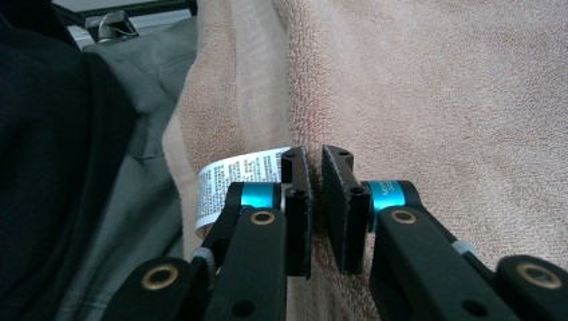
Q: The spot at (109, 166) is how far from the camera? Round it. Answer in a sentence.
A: The distance between the lens and the spot at (109, 166) is 24 cm.
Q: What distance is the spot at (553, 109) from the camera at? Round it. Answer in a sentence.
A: From the look of it, the spot at (553, 109) is 19 cm from the camera.
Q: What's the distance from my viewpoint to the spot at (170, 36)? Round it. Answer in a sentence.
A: Seen from the camera, the spot at (170, 36) lies at a depth of 35 cm.
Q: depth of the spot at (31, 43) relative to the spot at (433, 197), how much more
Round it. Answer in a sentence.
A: Along the viewing axis, the spot at (31, 43) lies beyond the spot at (433, 197) by 9 cm.
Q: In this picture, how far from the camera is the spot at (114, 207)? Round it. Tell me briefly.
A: The spot at (114, 207) is at a depth of 23 cm.
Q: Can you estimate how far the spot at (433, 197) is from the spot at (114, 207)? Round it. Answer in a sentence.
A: The distance of the spot at (114, 207) from the spot at (433, 197) is about 23 cm.
